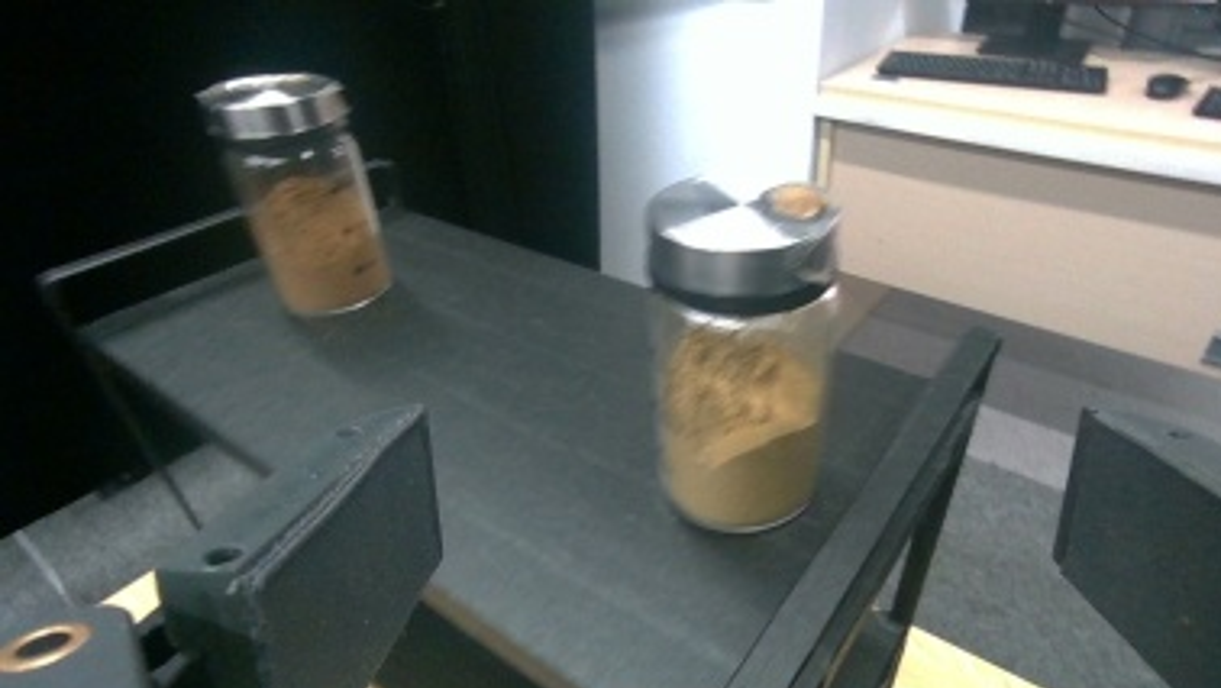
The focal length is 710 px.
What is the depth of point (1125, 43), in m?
1.79
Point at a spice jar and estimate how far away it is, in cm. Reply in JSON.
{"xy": [272, 114], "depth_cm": 37.3}
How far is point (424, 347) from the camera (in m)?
0.40
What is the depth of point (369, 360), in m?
0.39
